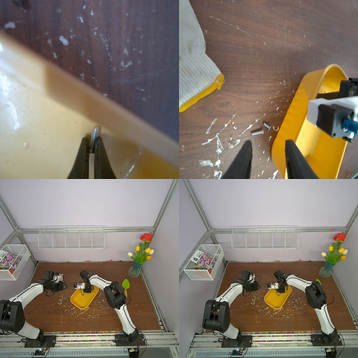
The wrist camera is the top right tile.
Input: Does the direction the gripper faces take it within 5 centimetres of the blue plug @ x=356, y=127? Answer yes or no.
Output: No
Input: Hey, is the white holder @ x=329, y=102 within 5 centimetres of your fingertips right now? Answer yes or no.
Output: No
